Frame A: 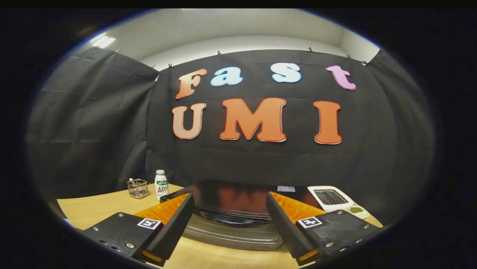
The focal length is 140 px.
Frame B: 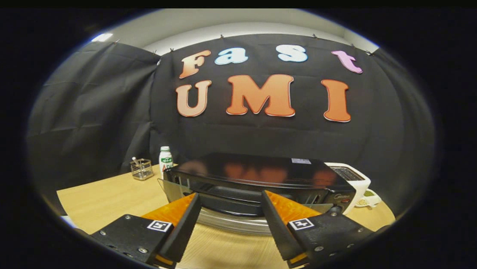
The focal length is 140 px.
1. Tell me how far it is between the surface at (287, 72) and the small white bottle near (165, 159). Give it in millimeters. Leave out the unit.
841
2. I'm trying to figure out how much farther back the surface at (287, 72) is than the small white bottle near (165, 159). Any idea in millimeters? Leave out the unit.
171
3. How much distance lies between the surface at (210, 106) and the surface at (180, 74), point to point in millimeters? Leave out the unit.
451
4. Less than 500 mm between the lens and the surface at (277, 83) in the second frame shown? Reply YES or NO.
NO
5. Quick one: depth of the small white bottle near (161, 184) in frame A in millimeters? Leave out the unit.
545
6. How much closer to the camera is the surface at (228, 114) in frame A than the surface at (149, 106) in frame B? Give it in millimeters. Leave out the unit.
165
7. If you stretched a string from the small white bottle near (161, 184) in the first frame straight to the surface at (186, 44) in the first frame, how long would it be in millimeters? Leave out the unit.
2035
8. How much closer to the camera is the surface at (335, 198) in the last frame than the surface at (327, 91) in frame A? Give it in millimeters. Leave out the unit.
557
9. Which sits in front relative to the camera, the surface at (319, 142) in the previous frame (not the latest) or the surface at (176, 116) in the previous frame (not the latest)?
surface at (319, 142) in the previous frame (not the latest)
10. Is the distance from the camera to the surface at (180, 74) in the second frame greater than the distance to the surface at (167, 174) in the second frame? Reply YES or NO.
YES
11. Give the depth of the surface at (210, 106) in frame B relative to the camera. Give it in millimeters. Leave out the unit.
903
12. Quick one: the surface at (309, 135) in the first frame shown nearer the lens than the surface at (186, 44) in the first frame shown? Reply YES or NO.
YES
